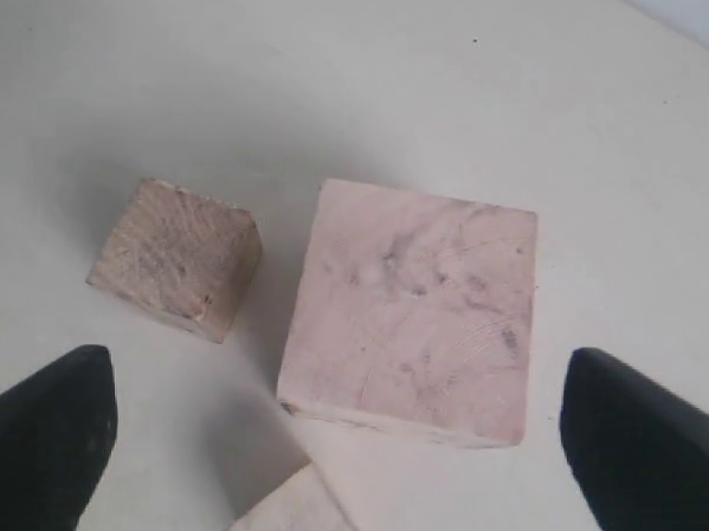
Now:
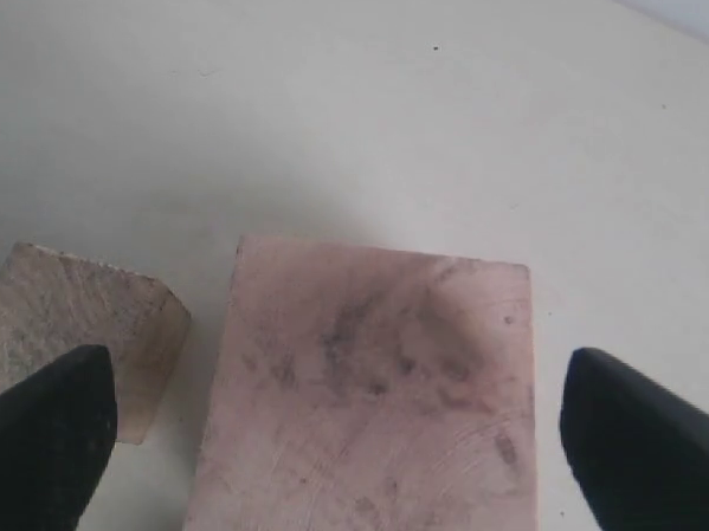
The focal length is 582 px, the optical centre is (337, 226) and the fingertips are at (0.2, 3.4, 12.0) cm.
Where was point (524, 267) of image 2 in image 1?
[534, 214]
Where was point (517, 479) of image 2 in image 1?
[516, 358]
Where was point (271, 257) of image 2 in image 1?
[345, 194]
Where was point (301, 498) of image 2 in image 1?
[361, 359]
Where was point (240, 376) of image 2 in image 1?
[320, 276]
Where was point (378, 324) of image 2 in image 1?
[421, 247]
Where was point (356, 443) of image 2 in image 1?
[402, 327]
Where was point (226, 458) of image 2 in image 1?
[309, 330]
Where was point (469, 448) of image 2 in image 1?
[482, 336]
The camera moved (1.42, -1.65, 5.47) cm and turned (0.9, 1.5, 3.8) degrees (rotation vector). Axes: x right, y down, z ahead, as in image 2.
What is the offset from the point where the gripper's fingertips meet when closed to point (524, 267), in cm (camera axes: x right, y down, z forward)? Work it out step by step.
Same point in image 1: (534, 214)
Lens distortion: small
Without the rotation = (534, 214) rotated by (-0.9, -1.5, -3.8) degrees = (516, 211)
Shift in y = 211 - 267 = -56 px
Pixels from centre = 211 - 226 = -15 px
Depth = (focal length * move down - pixels from centre * move ahead) / shift = (582 * (-1.65) - (-15) * 5.47) / (-56) = (-960.3 - (-82.05)) / (-56) = -878.25 / (-56) = 15.7 cm
Right of the camera = (x - centre x) * depth / focal length = (524 - 337) * 15.7 / 582 = 5.0 cm
Down from the camera = (y - centre y) * depth / focal length = (267 - 226) * 15.7 / 582 = 1.1 cm
Offset = (right, down, depth) - fingertips = (5.0, 1.1, 15.7) - (0.2, 3.4, 12.0) = (4.8, -2.3, 3.7) cm
If I closed now, would that point be between the fingertips? no
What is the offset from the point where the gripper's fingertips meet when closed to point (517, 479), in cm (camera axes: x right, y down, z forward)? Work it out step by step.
Same point in image 1: (516, 358)
Lens distortion: small
Without the rotation = (516, 358) rotated by (-0.9, -1.5, -3.8) degrees = (509, 355)
Shift in y = 355 - 479 = -124 px
Pixels from centre = 355 - 226 = 129 px
Depth = (focal length * move down - pixels from centre * move ahead) / shift = (582 * (-1.65) - 129 * 5.47) / (-124) = (-960.3 - 705.63) / (-124) = -1665.93 / (-124) = 13.4 cm
Right of the camera = (x - centre x) * depth / focal length = (517 - 337) * 13.4 / 582 = 4.1 cm
Down from the camera = (y - centre y) * depth / focal length = (479 - 226) * 13.4 / 582 = 5.8 cm
Offset = (right, down, depth) - fingertips = (4.1, 5.8, 13.4) - (0.2, 3.4, 12.0) = (3.9, 2.4, 1.4) cm
If I closed now, would that point be between the fingertips? no
